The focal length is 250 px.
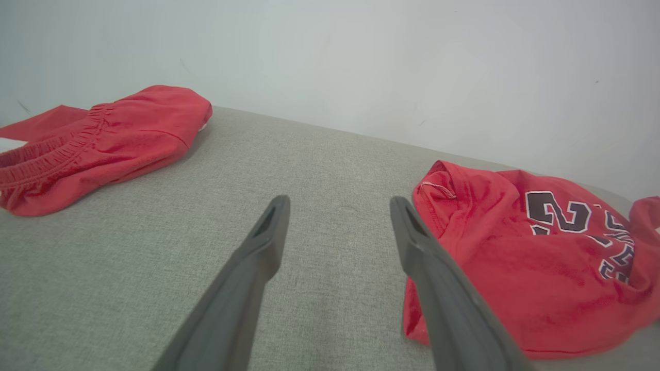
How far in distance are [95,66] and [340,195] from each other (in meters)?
0.72

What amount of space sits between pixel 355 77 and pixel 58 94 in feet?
2.52

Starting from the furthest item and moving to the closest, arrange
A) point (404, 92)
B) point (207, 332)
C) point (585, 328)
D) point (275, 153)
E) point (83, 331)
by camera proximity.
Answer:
point (404, 92) → point (275, 153) → point (585, 328) → point (83, 331) → point (207, 332)

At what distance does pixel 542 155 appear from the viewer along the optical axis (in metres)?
0.67

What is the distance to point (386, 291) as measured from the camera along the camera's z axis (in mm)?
200

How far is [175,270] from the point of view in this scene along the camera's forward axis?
0.18m

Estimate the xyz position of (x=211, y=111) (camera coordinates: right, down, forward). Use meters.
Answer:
(-0.160, -0.114, 0.333)

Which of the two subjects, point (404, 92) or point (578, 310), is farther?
point (404, 92)

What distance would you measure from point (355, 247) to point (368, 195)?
8.0 cm

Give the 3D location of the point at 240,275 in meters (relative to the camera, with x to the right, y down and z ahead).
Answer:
(-0.025, 0.023, 0.070)

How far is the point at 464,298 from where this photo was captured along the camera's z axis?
62 mm

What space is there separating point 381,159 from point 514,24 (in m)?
0.47

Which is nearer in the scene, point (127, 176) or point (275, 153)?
point (127, 176)

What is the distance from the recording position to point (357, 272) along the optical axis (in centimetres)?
20.8

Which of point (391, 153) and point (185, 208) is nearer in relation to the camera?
point (185, 208)

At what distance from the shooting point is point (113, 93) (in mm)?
603

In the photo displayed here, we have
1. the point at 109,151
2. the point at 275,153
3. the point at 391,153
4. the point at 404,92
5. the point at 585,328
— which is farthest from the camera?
the point at 404,92

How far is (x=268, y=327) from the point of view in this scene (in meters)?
0.17

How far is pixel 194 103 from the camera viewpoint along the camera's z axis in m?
0.30

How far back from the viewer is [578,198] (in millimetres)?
297

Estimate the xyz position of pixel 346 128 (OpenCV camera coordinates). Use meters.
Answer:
(0.042, -0.175, 0.643)

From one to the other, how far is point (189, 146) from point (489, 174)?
36.5 cm

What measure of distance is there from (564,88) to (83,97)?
3.968ft
